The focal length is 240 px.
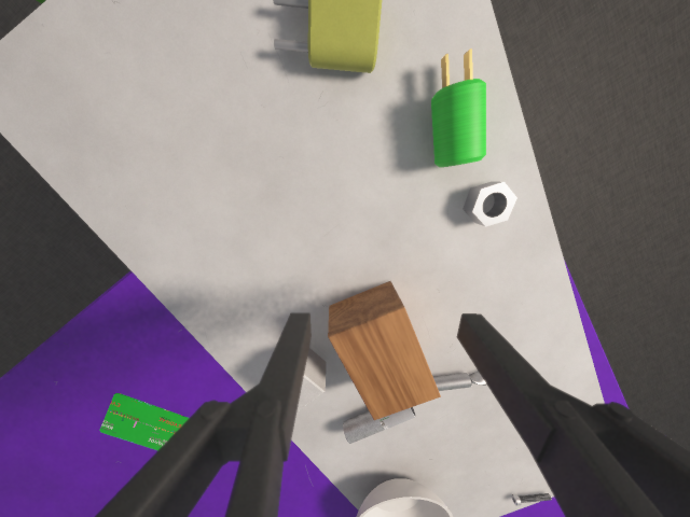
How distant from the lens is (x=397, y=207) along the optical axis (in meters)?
0.172

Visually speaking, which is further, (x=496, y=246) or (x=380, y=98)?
(x=496, y=246)

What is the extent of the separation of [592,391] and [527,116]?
3.835ft

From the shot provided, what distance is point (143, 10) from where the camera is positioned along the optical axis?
0.132 metres

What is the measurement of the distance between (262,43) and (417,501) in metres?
0.437

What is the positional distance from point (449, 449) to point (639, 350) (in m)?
2.028

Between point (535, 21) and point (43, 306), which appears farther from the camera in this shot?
point (43, 306)

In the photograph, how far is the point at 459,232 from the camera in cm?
17.9

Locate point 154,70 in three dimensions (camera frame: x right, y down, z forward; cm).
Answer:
(-11.0, -10.9, 14.1)

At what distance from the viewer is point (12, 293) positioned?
1.163m

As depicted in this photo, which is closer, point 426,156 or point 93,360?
point 426,156

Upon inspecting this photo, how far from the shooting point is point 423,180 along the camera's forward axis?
0.546 ft

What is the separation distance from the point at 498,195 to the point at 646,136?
5.117ft

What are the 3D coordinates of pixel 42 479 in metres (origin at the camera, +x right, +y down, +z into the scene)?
(-0.304, 0.223, 0.246)

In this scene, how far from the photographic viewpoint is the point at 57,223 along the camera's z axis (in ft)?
3.505

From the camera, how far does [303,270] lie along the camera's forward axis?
0.184m

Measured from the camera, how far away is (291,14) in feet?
0.444
